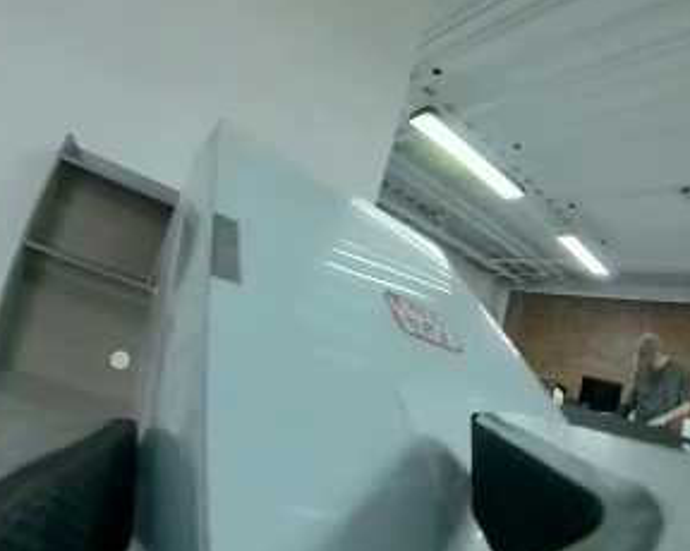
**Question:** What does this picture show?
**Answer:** It shows a tilted indoor view of a shiny pale surface close to the gripper, with a shelf-like unit on the left and a person at a table in the background.

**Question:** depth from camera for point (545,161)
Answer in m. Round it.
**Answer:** It's 2.8 m away.

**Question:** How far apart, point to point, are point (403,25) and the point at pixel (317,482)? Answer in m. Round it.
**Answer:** approx 1.8 m

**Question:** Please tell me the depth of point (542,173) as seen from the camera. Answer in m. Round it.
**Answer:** I'd say 3.0 m.

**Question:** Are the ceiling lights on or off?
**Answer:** The ceiling lights are on.

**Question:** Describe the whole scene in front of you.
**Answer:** A large, glossy pale panel or box-like object with a red-bordered label fills the middle of the view, with dark gripper fingers at the lower edges. To the left is a grey shelf-like unit against a pale wall. In the background on the right, someone is at a dark table near a brick wall, under a white ceiling with long lights.

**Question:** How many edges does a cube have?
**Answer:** Twelve edges

